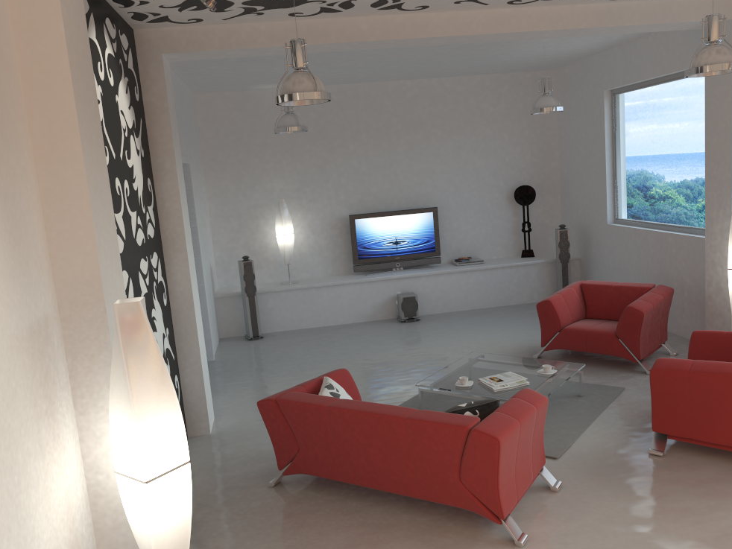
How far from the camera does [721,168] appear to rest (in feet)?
21.1

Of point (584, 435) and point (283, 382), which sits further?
point (283, 382)

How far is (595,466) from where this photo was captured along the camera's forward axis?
15.5ft

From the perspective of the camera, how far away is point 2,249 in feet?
7.84

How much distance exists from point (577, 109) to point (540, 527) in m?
7.22

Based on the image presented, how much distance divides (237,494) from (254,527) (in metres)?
0.52

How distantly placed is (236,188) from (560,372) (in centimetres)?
581

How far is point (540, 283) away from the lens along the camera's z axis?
10105 mm

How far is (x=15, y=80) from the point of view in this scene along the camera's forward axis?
268 centimetres

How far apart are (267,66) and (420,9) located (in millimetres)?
2729

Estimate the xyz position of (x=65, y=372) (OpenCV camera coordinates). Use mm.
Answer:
(-1322, 433, 2907)

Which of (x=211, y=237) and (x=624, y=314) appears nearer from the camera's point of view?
(x=624, y=314)

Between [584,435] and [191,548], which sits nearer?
[191,548]

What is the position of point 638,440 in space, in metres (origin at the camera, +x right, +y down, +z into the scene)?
(2.09, 1.28, 5.07)

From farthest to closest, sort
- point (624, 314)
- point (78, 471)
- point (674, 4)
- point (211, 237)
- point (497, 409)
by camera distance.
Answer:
point (211, 237)
point (624, 314)
point (674, 4)
point (497, 409)
point (78, 471)

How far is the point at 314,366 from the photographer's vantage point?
777cm

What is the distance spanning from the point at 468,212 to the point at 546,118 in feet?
6.29

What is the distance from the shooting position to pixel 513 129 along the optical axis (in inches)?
406

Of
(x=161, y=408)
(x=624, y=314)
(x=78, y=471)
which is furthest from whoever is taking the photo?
(x=624, y=314)

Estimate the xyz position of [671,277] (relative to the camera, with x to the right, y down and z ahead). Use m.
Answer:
(3.60, 0.04, 7.77)

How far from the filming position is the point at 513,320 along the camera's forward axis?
9122 mm

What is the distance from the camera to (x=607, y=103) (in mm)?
8909

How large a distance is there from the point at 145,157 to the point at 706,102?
5336 millimetres
